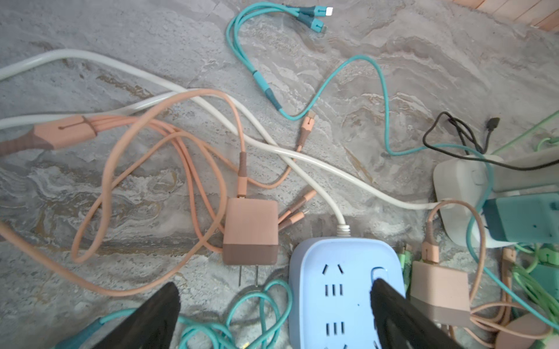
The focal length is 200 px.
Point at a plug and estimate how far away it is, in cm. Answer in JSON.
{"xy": [251, 244], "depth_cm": 14.5}
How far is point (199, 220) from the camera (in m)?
0.168
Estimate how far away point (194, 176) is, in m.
0.170
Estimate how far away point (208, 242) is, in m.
0.165
